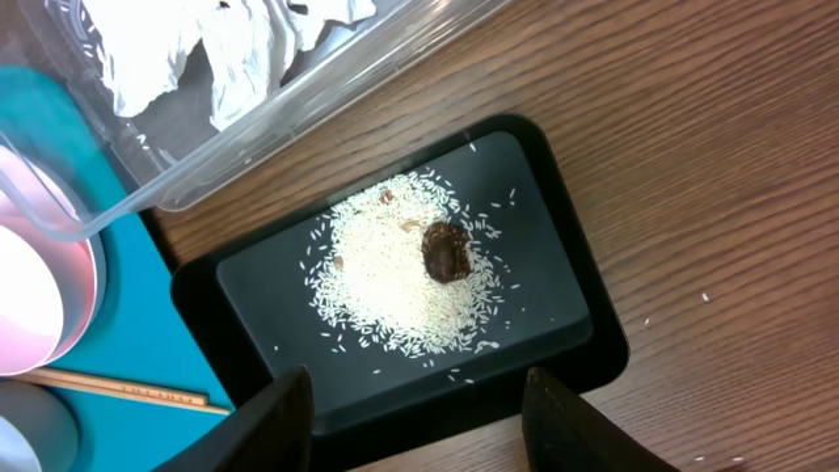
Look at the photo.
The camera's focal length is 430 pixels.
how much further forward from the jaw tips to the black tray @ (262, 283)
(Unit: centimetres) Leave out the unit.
21.0
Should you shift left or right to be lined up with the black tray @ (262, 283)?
left
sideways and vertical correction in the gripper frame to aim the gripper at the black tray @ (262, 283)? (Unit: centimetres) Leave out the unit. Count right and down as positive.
[-12.0, 10.0]
